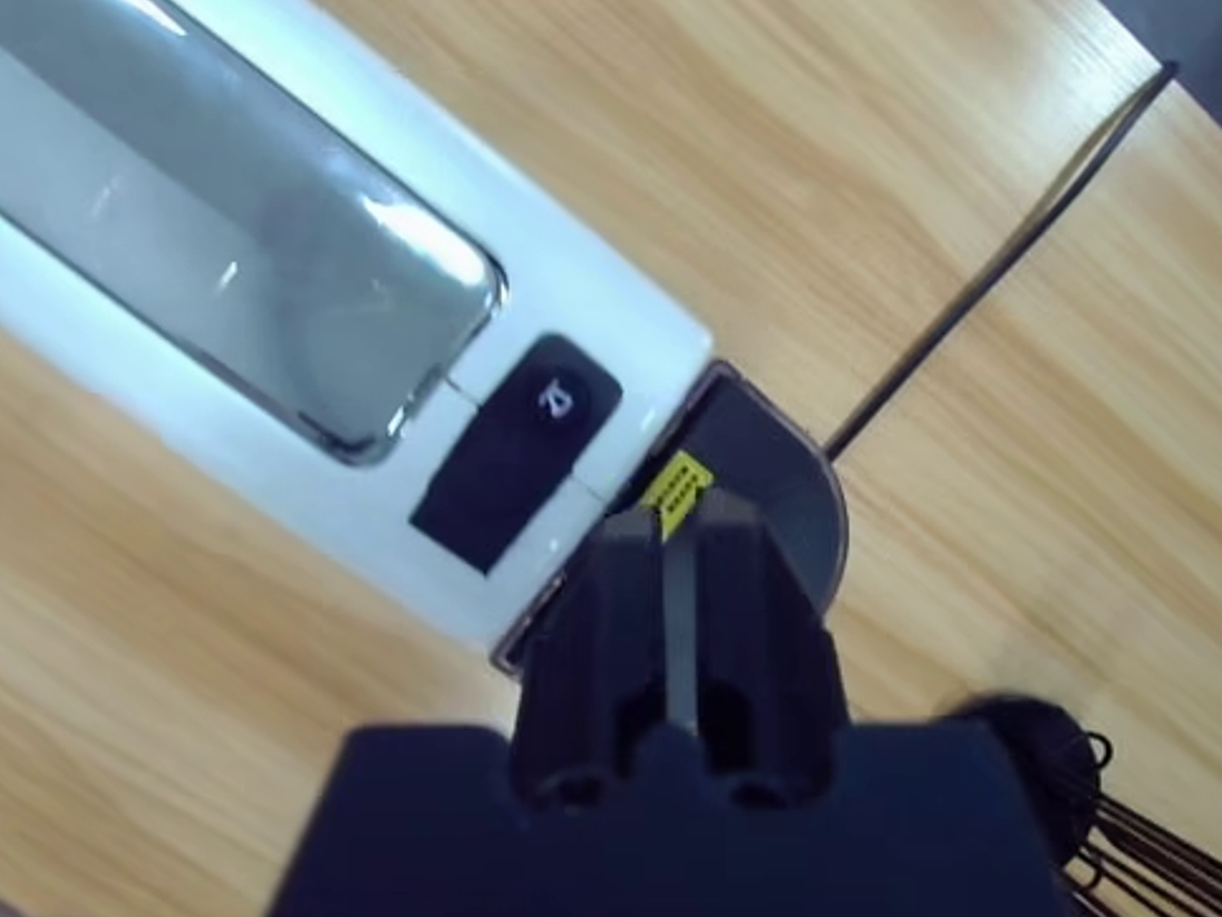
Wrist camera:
- the black button at (548,411), width
Answer in a sentence.
- For the black button at (548,411), the width is 2.0 centimeters.
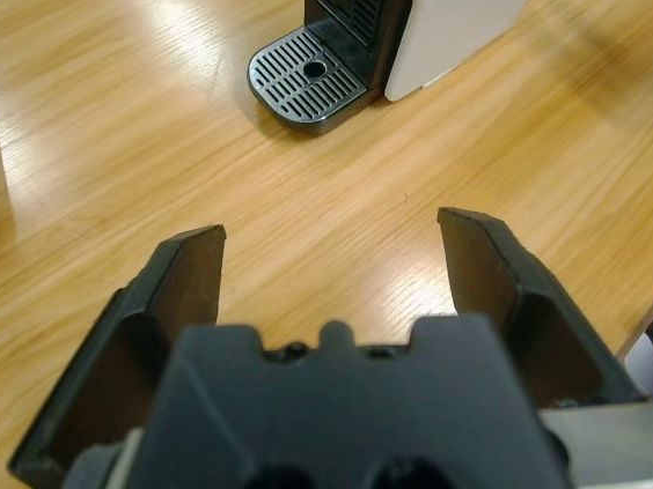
- the drip tray at (299,80), width
Answer in a sentence.
- For the drip tray at (299,80), the width is 8.6 centimeters.
